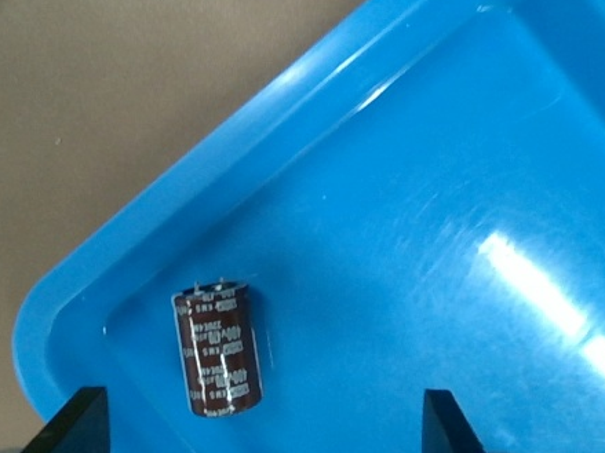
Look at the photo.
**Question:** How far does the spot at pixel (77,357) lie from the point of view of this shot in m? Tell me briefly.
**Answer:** The depth is 0.215m.

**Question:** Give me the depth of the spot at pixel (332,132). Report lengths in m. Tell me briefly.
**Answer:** Around 0.214m.

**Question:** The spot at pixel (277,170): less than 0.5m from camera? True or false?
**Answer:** true

